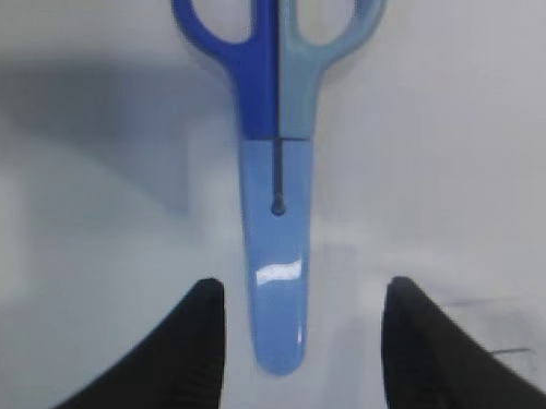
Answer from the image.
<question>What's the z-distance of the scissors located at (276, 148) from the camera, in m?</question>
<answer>0.14 m</answer>
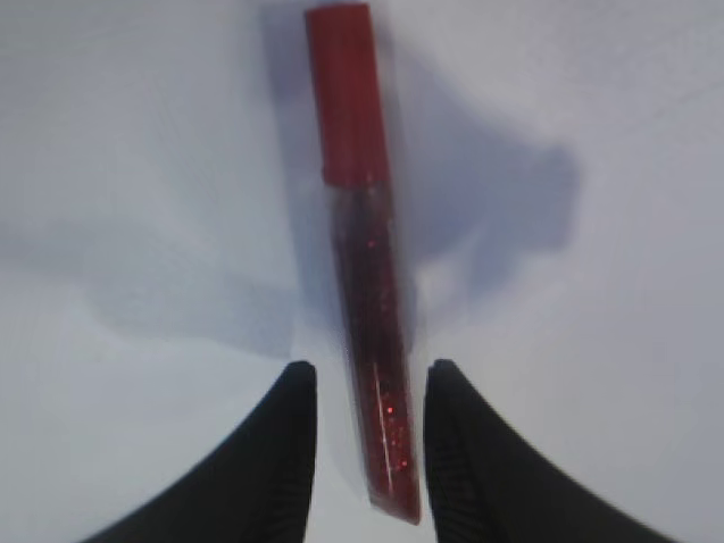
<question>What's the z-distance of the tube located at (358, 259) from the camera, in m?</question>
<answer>0.12 m</answer>
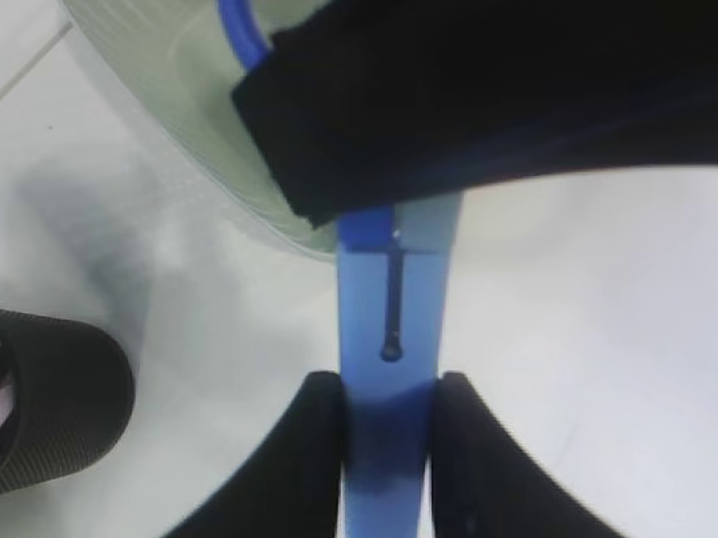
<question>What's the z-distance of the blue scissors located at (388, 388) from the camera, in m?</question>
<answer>0.11 m</answer>
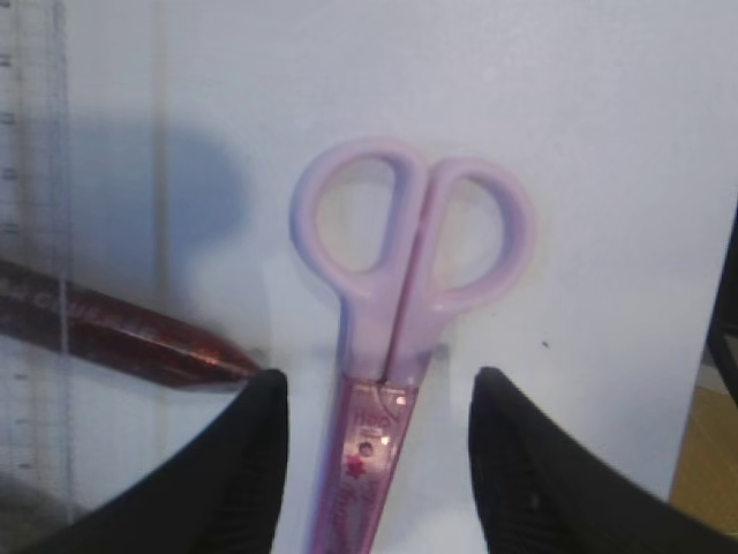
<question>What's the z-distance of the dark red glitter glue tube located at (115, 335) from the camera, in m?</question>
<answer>0.12 m</answer>
